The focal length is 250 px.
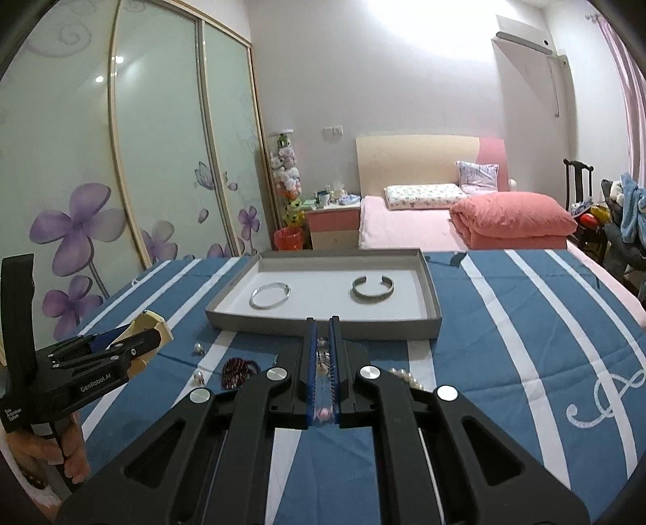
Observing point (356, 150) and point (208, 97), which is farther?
point (356, 150)

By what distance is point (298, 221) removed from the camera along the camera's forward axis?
2.257m

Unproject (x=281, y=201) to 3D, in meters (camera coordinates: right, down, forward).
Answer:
(-0.385, -0.565, 2.267)

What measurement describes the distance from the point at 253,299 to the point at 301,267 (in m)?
0.122

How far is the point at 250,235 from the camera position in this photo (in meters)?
1.997

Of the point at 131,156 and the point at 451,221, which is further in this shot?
the point at 451,221

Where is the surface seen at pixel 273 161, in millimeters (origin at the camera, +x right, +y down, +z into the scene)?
(-431, -891, 2064)

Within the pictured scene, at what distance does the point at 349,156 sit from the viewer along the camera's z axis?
7.030 feet

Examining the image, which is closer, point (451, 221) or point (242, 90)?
point (451, 221)

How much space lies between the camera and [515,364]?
0.203 metres

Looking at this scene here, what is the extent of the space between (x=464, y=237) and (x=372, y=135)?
1321 mm

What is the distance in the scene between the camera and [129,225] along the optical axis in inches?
32.97

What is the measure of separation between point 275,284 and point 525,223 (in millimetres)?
1197

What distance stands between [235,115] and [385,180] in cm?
142.0

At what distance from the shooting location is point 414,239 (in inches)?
51.36

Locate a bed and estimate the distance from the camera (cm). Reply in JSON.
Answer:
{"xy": [443, 226], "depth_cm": 141.4}

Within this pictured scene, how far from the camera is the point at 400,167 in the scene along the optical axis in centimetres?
203.6

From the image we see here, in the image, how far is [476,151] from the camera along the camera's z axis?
1802 mm
